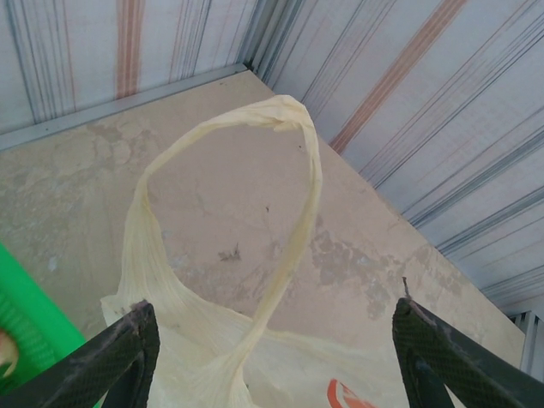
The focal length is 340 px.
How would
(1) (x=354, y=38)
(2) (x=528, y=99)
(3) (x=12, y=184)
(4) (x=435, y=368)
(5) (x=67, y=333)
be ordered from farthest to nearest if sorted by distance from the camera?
(1) (x=354, y=38) > (2) (x=528, y=99) > (3) (x=12, y=184) > (5) (x=67, y=333) > (4) (x=435, y=368)

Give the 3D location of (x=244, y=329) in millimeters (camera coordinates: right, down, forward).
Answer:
(-32, 144, 384)

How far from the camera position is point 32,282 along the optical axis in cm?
24.9

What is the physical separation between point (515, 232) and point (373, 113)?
1.044 feet

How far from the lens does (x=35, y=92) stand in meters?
0.42

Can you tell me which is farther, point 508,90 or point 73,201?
point 508,90

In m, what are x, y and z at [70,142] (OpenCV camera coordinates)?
(-0.263, -0.080, 0.431)

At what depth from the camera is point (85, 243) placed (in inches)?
14.66

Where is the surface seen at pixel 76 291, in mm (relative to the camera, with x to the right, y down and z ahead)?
(-203, 91, 344)

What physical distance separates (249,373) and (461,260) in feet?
1.61

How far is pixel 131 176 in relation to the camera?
440 millimetres

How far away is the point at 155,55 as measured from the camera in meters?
0.52

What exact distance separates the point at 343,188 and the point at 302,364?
308mm

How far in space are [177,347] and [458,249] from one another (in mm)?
553

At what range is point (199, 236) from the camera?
433mm

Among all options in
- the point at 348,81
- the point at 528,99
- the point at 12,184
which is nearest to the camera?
the point at 12,184

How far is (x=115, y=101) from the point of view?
0.52m

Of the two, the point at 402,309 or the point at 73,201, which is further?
the point at 73,201

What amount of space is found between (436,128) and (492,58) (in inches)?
4.96

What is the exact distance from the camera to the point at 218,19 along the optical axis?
56.2 cm

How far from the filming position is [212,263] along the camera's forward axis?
420 mm

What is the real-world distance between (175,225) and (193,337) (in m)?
0.14
